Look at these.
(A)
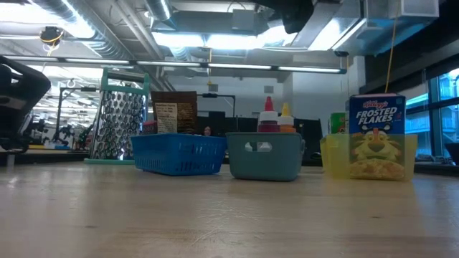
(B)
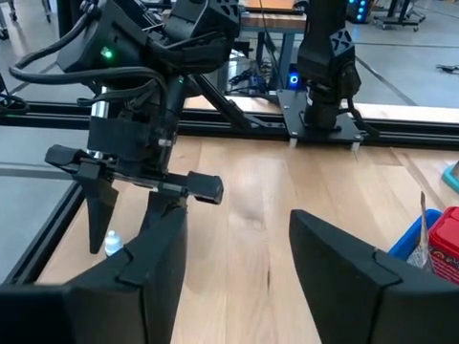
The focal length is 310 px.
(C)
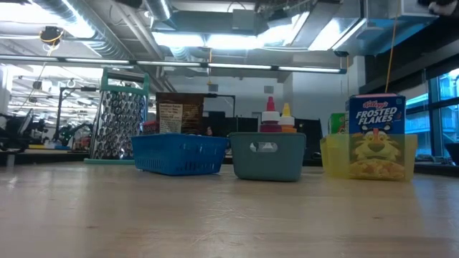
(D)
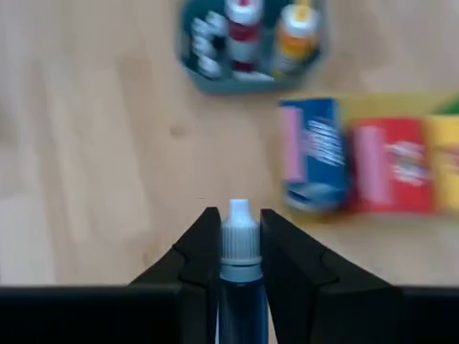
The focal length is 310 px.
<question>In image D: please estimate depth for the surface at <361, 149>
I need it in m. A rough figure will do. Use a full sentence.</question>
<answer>Seen from the camera, the surface at <361, 149> lies at a depth of 0.23 metres.</answer>
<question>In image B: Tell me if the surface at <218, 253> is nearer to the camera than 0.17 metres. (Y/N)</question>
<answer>N</answer>
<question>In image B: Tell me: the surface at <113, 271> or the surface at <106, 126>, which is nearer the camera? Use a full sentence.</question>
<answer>Weighing the surface at <113, 271> against the surface at <106, 126> for camera distance, the nearer is the surface at <113, 271>.</answer>
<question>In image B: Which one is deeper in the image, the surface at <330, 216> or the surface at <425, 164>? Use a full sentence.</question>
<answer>Comparing the surface at <425, 164> with the surface at <330, 216>, the object at greater depth is the surface at <425, 164>.</answer>
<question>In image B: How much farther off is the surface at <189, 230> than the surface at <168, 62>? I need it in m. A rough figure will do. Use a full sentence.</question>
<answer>The depth gap between the surface at <168, 62> and the farther surface at <189, 230> is 0.08 metres.</answer>
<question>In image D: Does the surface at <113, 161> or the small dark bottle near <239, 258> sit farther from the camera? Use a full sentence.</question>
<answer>Of the surface at <113, 161> and the small dark bottle near <239, 258>, the one sitting further away is the surface at <113, 161>.</answer>
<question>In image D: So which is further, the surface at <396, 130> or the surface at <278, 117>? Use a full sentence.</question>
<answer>Of the pair the surface at <396, 130> and the surface at <278, 117>, the one farther out is the surface at <278, 117>.</answer>
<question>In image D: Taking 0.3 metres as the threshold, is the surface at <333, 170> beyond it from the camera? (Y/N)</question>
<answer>N</answer>
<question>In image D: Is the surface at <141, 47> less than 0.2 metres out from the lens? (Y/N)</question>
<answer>N</answer>
